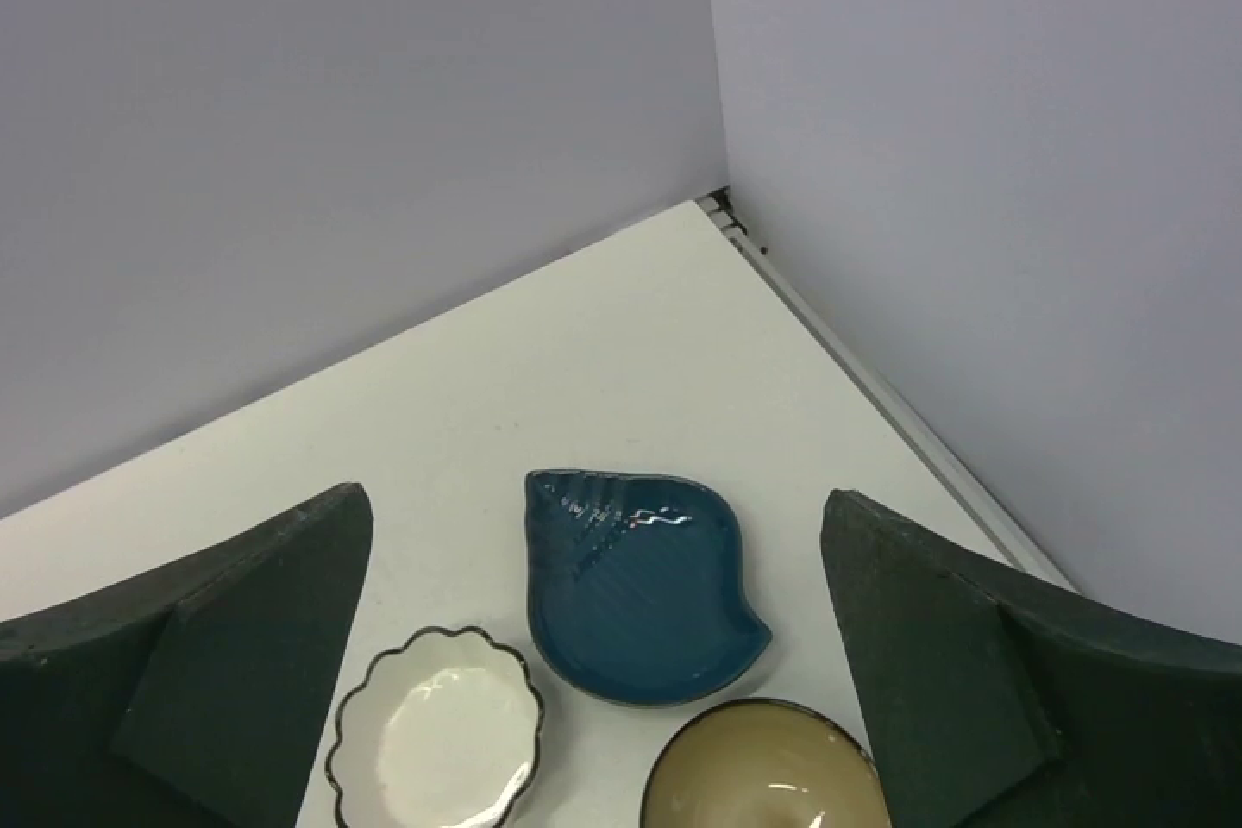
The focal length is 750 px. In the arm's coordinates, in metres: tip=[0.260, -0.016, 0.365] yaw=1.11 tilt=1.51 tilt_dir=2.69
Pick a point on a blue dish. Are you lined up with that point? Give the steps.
Blue dish: at (652, 633)
Where the gripper would land if lowered straight down: (730, 796)
Gap right in the picture ≈ -0.043 m
Gap up in the picture ≈ 0.103 m
Picture right, in the arm's axes = (cos(yaw), sin(yaw)) = (cos(1.11), sin(1.11)) = (0.445, 0.896)
Picture up, in the arm's axes = (-sin(yaw), cos(yaw)) = (-0.896, 0.445)
Move = gap right × picture right + gap up × picture up = -0.043 × (0.445, 0.896) + 0.103 × (-0.896, 0.445) = (-0.111, 0.007) m
Target = tip + move = (0.260, -0.016) + (-0.111, 0.007) = (0.149, -0.009) m
Distance to move = √((-0.111)² + 0.007²) = 0.111 m
Lined up (within 0.02 m)? 0.111 ≥ 0.02, so no
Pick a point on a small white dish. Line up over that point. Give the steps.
Small white dish: at (439, 720)
Where the gripper would land if lowered straight down: (730, 796)
Gap right in the picture ≈ -0.192 m
Gap up in the picture ≈ 0.056 m
Picture right, in the arm's axes = (cos(yaw), sin(yaw)) = (cos(1.11), sin(1.11)) = (0.445, 0.896)
Picture up, in the arm's axes = (-sin(yaw), cos(yaw)) = (-0.896, 0.445)
Move = gap right × picture right + gap up × picture up = -0.192 × (0.445, 0.896) + 0.056 × (-0.896, 0.445) = (-0.136, -0.147) m
Target = tip + move = (0.260, -0.016) + (-0.136, -0.147) = (0.124, -0.163) m
Distance to move = √((-0.136)² + (-0.147)²) = 0.200 m
Lined up before the move (within 0.02 m)? 0.200 ≥ 0.02, so no
